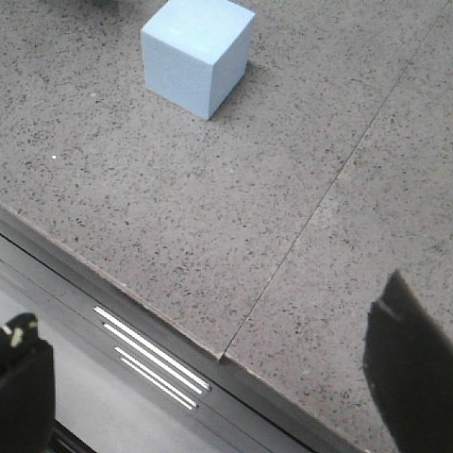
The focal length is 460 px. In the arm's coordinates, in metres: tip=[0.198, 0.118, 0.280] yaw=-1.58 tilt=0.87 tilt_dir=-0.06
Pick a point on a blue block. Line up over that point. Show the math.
Blue block: at (195, 40)
Spot straight below the gripper: (191, 418)
Offset right in the image ≈ 0.003 m
Offset up in the image ≈ 0.229 m
Image right, in the arm's axes = (cos(yaw), sin(yaw)) = (cos(-1.58), sin(-1.58)) = (-0.009, -1.000)
Image up, in the arm's axes = (-sin(yaw), cos(yaw)) = (1.000, -0.009)
Move = offset right × image right + offset up × image up = 0.003 × (-0.009, -1.000) + 0.229 × (1.000, -0.009) = (0.229, -0.005) m
New position = tip + move = (0.198, 0.118) + (0.229, -0.005) = (0.427, 0.113) m
Distance to move = √(0.229² + (-0.005)²) = 0.229 m
Lined up to begin with (within 0.02 m)? 0.229 ≥ 0.02, so no
